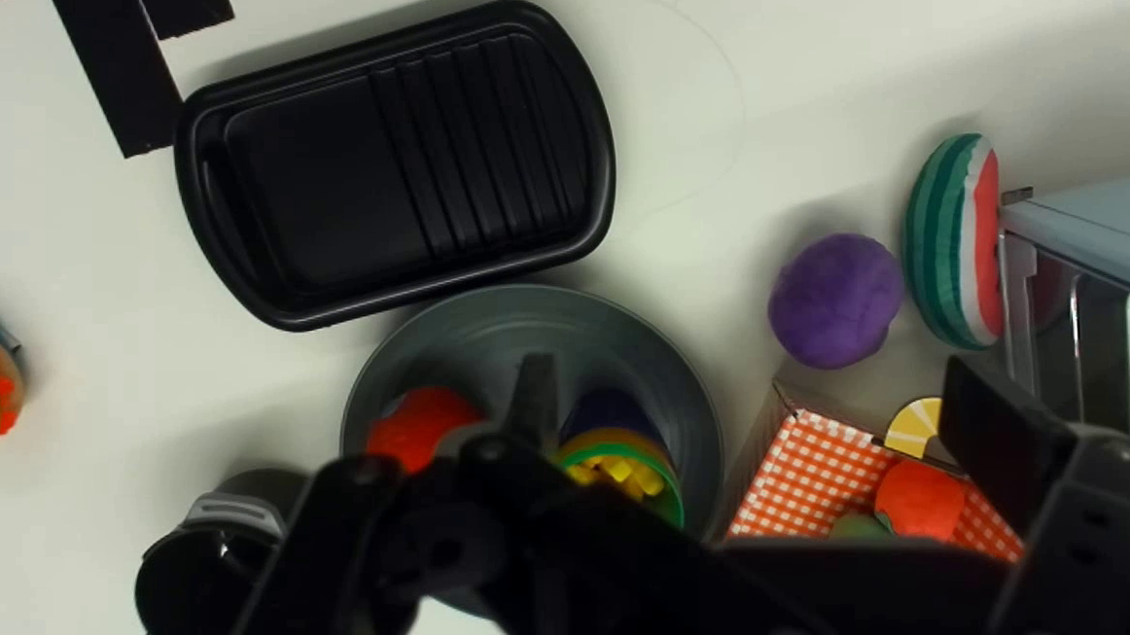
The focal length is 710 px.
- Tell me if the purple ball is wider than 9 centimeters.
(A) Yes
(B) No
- B
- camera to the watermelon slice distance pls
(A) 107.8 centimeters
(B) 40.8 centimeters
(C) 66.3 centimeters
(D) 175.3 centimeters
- B
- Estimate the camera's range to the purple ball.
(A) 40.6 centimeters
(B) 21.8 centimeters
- A
